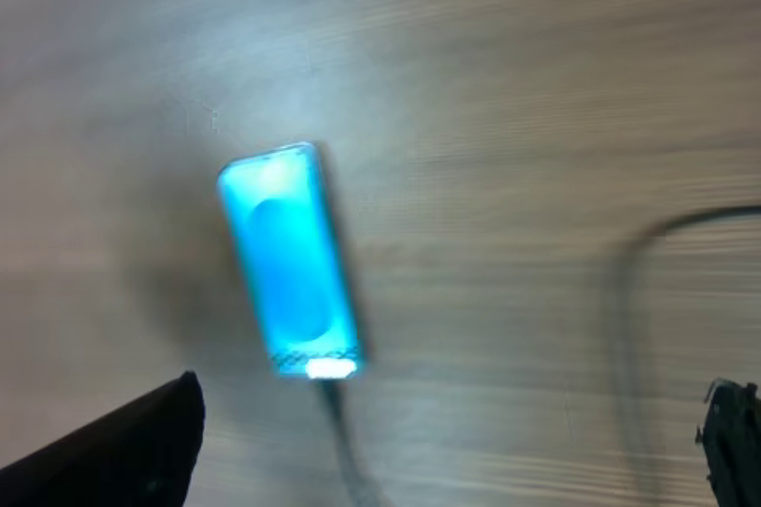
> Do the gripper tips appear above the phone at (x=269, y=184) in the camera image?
No.
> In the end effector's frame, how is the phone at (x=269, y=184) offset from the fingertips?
It's 0.12 m left, 0.04 m down and 0.23 m forward.
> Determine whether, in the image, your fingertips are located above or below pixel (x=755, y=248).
In the image, the fingertips are below pixel (x=755, y=248).
